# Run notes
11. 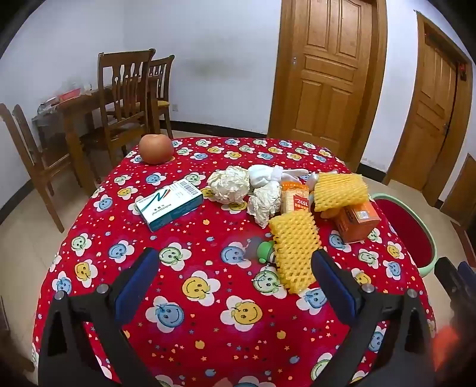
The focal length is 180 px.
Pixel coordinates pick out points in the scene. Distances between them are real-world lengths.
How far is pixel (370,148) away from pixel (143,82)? 195.8 cm
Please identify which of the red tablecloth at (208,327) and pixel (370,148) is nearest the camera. The red tablecloth at (208,327)
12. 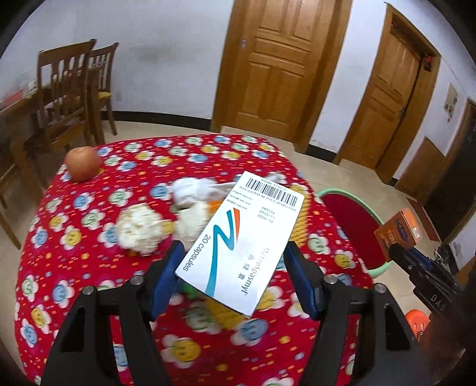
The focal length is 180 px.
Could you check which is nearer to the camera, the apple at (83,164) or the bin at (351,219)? The apple
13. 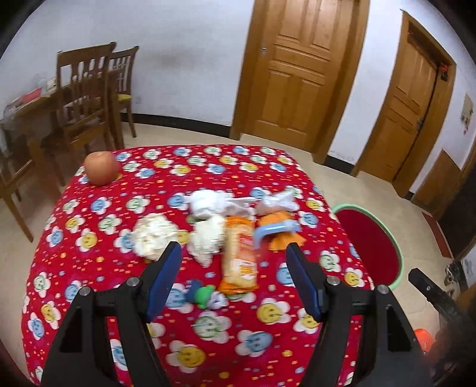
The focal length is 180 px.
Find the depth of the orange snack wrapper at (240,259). 19.7 cm
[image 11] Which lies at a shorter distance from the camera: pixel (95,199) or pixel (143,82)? Pixel (95,199)
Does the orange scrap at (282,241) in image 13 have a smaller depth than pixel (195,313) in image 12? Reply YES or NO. NO
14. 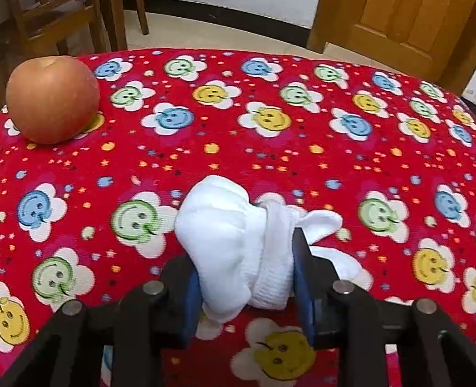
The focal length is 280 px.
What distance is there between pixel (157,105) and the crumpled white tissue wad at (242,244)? 15.4 cm
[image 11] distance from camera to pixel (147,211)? 22.0 cm
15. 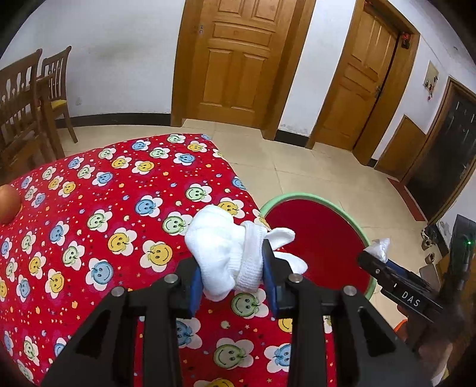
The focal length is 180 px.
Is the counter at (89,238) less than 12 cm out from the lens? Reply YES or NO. NO
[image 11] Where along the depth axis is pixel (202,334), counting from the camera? 12.8 cm
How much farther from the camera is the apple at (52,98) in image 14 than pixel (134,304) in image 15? 8.9 cm
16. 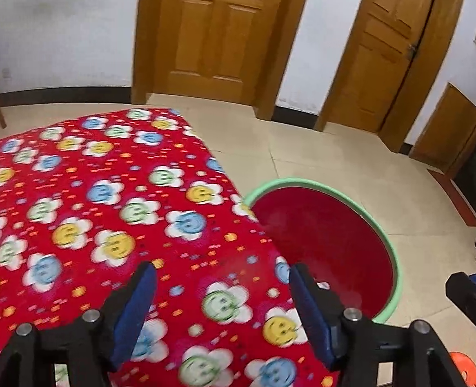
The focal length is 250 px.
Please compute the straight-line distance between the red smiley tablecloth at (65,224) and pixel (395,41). 238.8 cm
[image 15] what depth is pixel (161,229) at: 20.2 cm
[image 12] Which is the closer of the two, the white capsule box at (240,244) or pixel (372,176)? The white capsule box at (240,244)
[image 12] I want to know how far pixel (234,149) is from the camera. 41.5 cm
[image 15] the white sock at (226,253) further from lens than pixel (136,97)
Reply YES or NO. NO
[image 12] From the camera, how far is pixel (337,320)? 4.6 cm
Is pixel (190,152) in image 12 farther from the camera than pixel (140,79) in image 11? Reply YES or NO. NO
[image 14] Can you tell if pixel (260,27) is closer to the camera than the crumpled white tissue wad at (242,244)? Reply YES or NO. NO
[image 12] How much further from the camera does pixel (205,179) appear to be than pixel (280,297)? 5.9 cm
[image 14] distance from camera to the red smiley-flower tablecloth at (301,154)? 18.6 cm
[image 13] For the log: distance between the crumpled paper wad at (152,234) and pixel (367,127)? 189.2 cm
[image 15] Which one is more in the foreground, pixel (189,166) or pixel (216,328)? Pixel (216,328)
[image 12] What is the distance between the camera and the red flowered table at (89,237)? 18.8 cm
